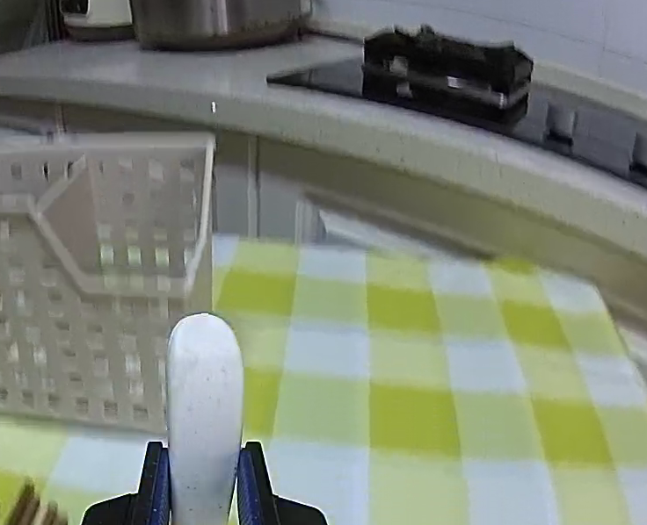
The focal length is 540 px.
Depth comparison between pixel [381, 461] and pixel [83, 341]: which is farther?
Pixel [381, 461]
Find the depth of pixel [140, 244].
30.0 centimeters
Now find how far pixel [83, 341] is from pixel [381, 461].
17.4 centimeters
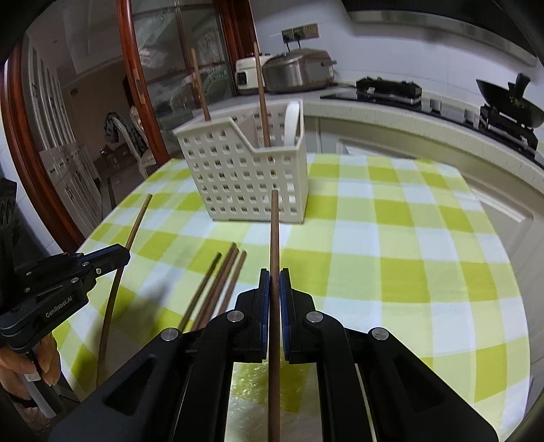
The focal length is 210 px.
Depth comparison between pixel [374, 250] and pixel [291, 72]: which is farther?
Pixel [291, 72]
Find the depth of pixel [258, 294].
9.6 centimeters
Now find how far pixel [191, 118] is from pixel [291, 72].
75.5 centimeters
